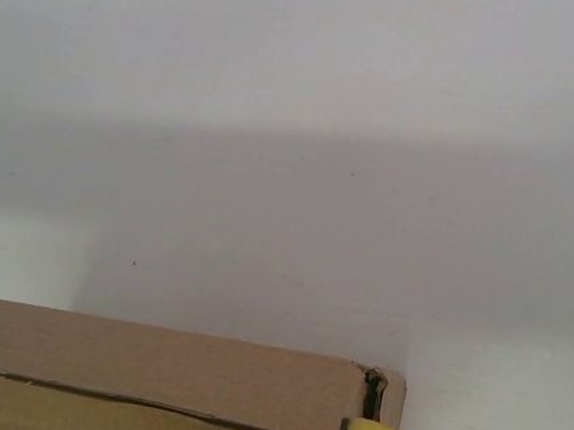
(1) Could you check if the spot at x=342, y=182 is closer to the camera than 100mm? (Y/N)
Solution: N
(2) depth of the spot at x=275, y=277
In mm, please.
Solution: 228mm
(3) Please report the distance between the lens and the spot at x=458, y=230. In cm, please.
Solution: 21.3cm
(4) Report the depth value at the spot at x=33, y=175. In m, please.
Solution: 0.274m
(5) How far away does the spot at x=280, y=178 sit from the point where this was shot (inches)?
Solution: 9.4in
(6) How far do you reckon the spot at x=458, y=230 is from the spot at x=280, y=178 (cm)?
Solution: 8.0cm
